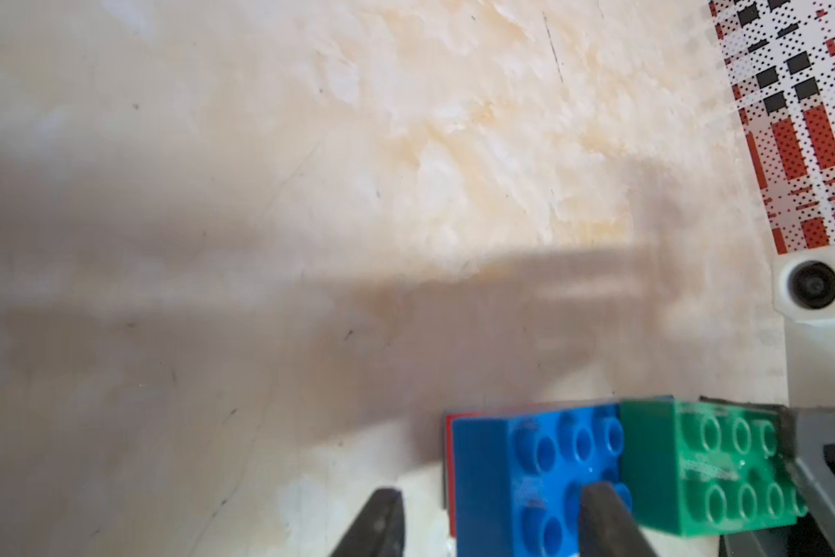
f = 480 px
Cropping away the half of the image without the green brick located at [702, 466], which half would be kept, left or right?
right

An instruction says 'move ___ from the green brick located at [702, 466] to reach the blue brick located at [527, 458]' in the camera's view. Which word would make it wrong, left or right?
right

